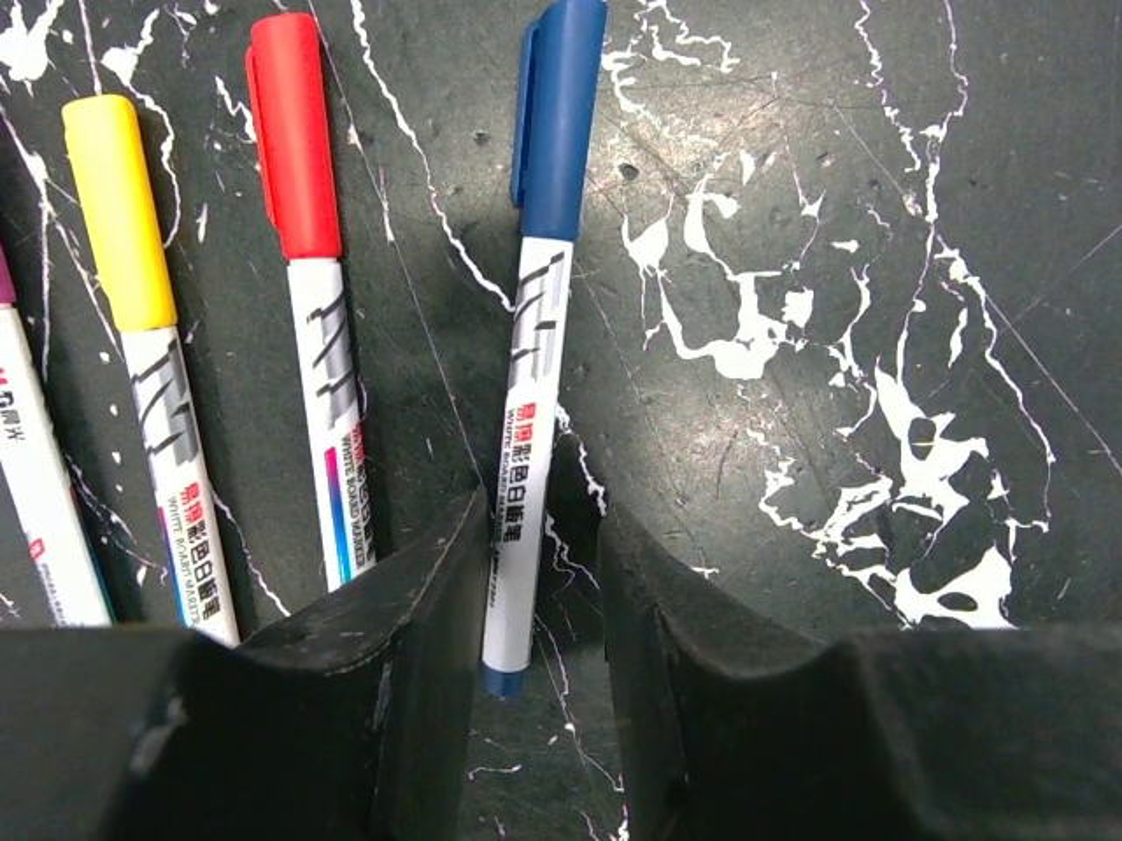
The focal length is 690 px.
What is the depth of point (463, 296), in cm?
14.1
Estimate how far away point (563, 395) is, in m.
0.15
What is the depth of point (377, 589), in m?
0.09
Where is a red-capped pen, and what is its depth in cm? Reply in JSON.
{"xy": [283, 60], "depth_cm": 12.0}
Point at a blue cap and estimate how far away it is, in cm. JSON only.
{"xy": [563, 42], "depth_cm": 12.1}
